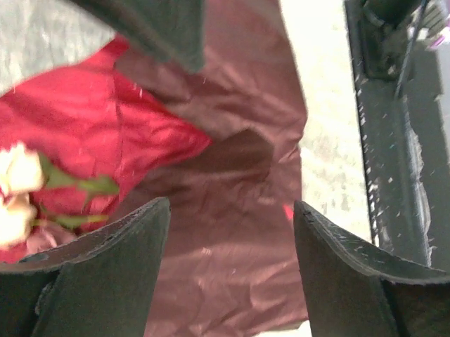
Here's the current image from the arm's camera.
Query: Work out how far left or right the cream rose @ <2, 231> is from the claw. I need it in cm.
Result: Close to 19.8 cm left.
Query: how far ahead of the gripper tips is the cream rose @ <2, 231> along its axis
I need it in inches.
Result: 1.5 in more.
